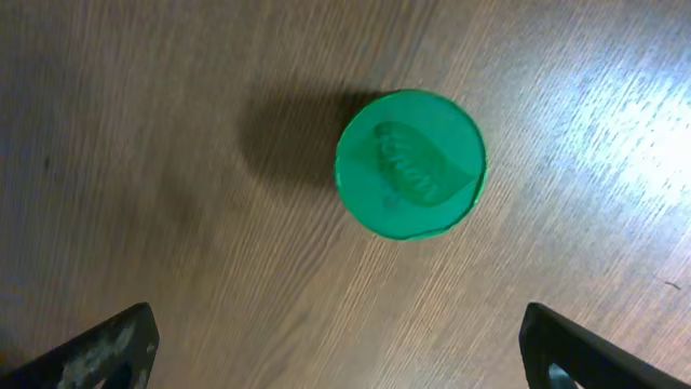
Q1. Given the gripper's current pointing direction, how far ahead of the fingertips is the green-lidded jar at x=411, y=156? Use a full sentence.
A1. The along-axis distance from the fingertips to the green-lidded jar at x=411, y=156 works out to 71 mm.

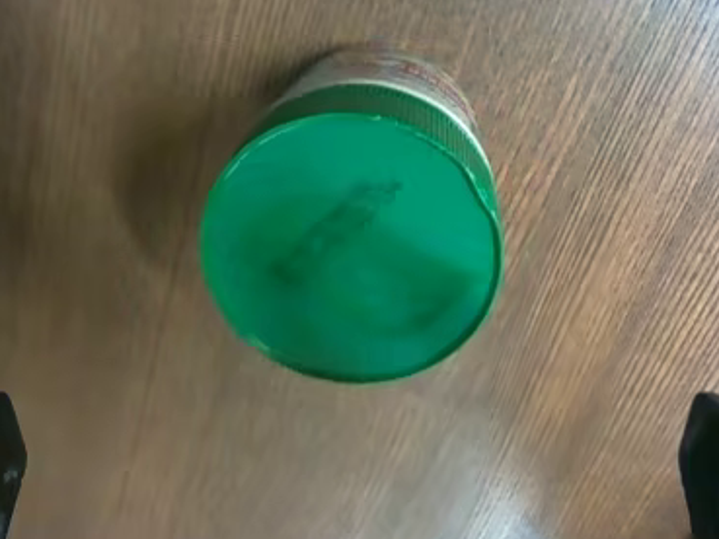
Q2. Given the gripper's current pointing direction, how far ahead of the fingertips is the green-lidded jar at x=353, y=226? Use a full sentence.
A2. The along-axis distance from the fingertips to the green-lidded jar at x=353, y=226 works out to 47 mm.

